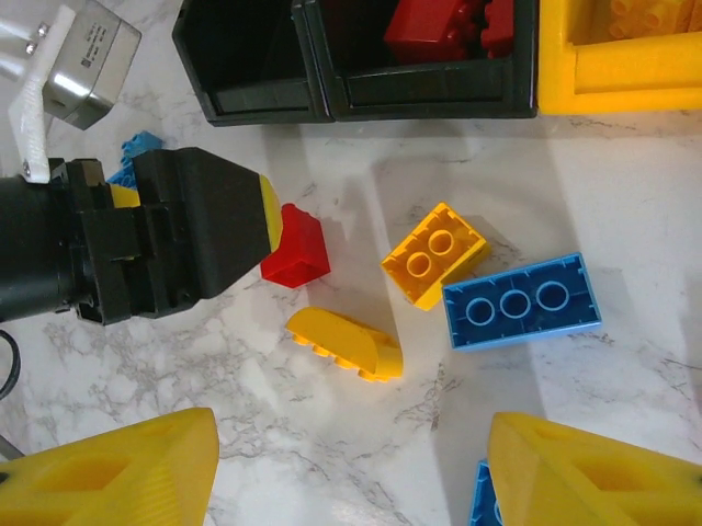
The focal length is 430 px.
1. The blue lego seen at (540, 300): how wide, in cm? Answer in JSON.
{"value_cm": 3.3}
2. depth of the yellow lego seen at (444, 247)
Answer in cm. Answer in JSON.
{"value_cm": 22.3}
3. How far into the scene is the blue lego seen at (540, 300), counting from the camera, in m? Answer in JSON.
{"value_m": 0.190}
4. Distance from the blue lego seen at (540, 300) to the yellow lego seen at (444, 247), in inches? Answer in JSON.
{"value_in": 2.1}
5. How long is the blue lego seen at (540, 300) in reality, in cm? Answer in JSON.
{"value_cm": 6.3}
